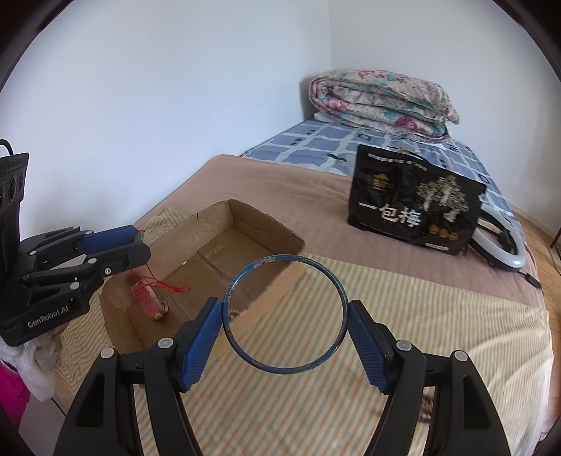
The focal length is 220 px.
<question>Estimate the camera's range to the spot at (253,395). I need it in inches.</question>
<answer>The spot at (253,395) sits about 7 in away.</answer>
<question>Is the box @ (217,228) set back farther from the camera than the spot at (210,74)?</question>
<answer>nope</answer>
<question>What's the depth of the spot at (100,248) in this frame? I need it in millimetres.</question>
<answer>That's 134 mm.</answer>
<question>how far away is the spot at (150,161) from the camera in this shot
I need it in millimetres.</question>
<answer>Roughly 415 mm from the viewpoint.</answer>
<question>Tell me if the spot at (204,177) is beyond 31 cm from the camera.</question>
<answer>yep</answer>
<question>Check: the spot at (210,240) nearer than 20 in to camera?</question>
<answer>yep</answer>
